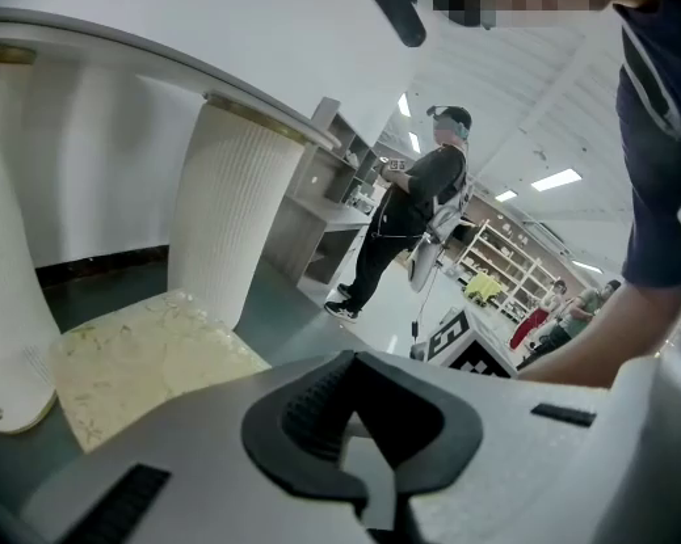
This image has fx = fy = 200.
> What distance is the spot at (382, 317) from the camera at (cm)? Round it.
Approximately 196 cm
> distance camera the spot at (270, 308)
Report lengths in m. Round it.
Approximately 0.93 m
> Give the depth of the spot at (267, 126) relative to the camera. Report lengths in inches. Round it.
Approximately 13 in
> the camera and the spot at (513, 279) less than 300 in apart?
Yes
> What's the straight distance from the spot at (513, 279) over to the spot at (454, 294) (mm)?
Approximately 2051 mm
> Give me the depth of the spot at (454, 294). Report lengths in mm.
Approximately 3765 mm
